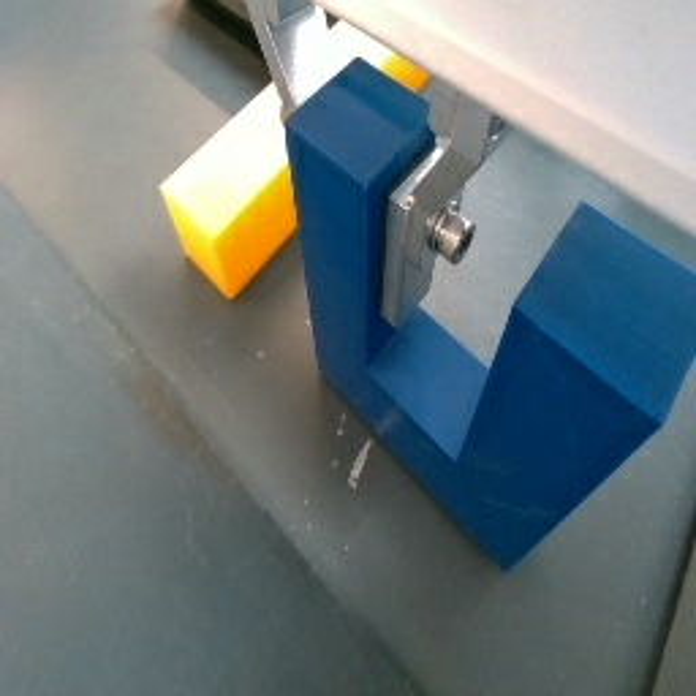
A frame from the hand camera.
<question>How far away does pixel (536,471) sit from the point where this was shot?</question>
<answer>11.5 cm</answer>
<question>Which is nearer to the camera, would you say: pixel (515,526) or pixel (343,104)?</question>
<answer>Pixel (343,104)</answer>
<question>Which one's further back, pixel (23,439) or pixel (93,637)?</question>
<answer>Pixel (23,439)</answer>
